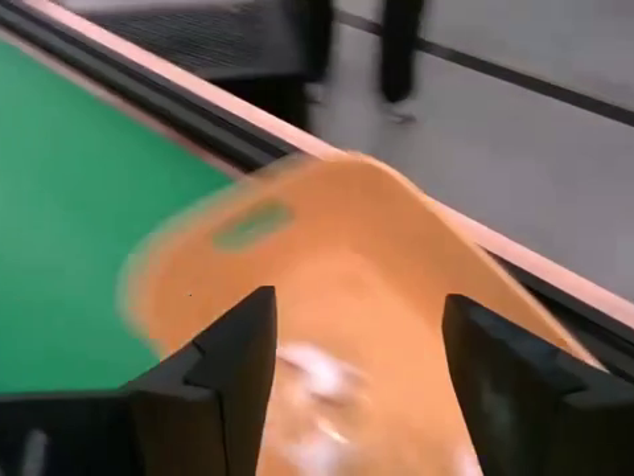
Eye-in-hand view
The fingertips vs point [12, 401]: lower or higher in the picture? Higher
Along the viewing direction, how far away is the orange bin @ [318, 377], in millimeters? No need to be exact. 174 mm
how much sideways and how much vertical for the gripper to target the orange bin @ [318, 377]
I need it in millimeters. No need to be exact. Left: 12 mm / down: 58 mm
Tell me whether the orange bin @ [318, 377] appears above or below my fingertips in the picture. Below
